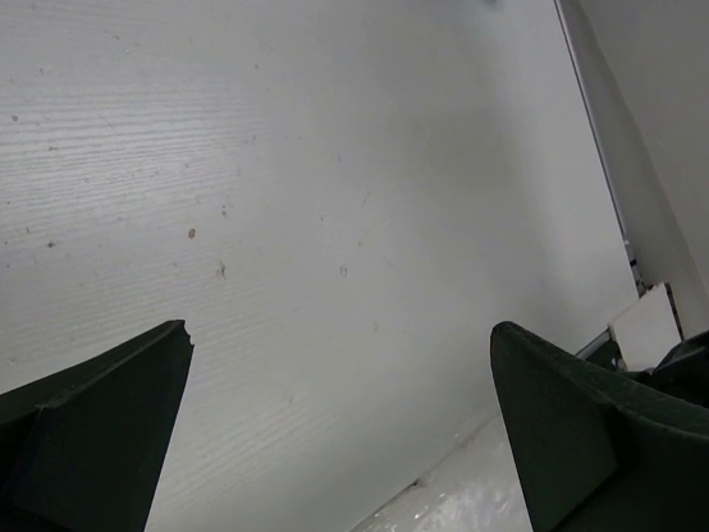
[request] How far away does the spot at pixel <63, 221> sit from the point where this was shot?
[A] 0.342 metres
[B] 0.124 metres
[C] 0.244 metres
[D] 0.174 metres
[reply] [C]
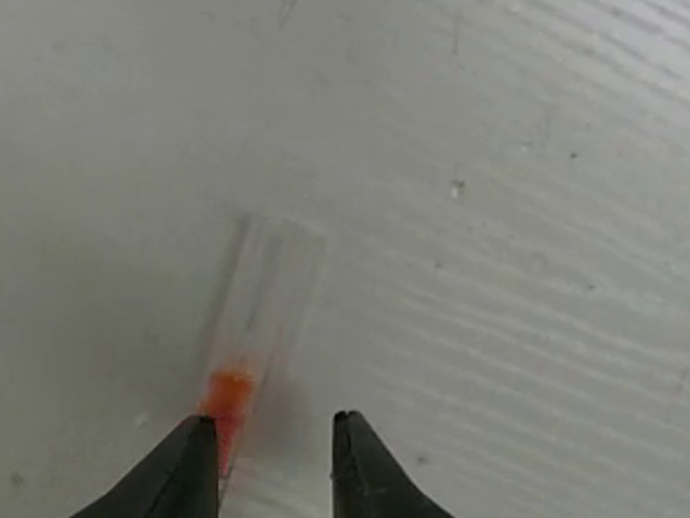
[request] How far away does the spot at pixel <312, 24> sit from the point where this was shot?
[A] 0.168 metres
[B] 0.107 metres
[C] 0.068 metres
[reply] [A]
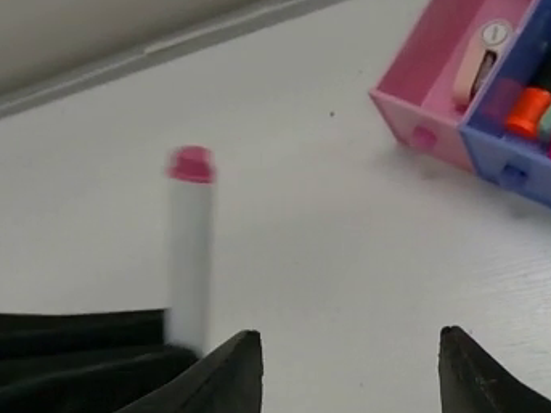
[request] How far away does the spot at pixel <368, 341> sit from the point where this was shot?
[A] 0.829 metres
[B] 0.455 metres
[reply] [B]
